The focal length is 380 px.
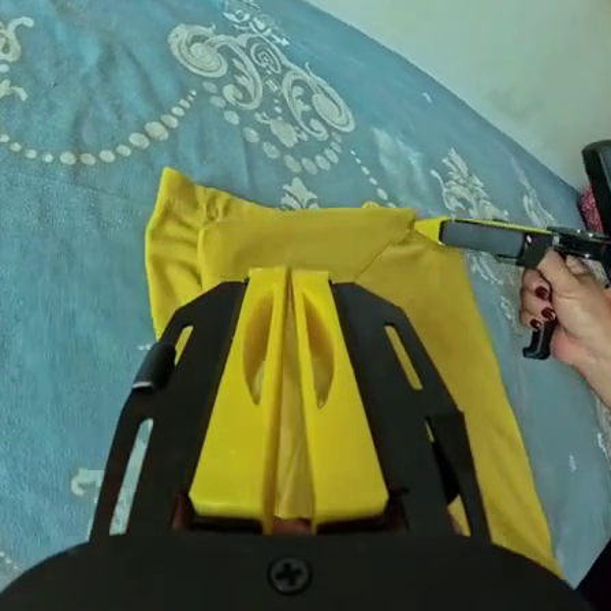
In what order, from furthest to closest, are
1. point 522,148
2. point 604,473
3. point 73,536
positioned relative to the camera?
1. point 522,148
2. point 604,473
3. point 73,536

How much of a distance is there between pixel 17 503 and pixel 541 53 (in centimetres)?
141.5

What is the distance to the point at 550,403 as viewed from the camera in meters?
0.56

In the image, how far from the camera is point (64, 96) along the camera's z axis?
279 millimetres

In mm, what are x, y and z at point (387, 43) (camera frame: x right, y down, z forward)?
(219, -670, 836)

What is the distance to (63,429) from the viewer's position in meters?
0.20

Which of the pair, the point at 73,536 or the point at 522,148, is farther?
the point at 522,148

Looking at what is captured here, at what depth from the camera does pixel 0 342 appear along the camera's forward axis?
19.2cm

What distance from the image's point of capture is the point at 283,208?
384mm

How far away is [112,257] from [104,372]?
0.09 meters

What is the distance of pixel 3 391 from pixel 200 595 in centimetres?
21.6

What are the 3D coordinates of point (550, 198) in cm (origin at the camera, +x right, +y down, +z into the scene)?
(85.4, -35.7, 114.8)

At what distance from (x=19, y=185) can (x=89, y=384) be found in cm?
16.2

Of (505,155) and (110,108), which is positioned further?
(505,155)

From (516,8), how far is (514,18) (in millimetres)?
30

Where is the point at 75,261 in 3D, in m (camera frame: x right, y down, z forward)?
(-0.163, -0.030, 0.241)

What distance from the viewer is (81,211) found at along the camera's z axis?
0.842ft

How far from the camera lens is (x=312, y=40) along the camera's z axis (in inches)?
23.55

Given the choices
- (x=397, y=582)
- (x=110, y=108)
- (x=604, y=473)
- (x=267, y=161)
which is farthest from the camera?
(x=604, y=473)

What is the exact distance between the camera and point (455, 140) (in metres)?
0.79

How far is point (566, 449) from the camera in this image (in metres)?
0.54

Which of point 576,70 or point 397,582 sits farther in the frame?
point 576,70

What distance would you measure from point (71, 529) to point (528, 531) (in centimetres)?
44.5
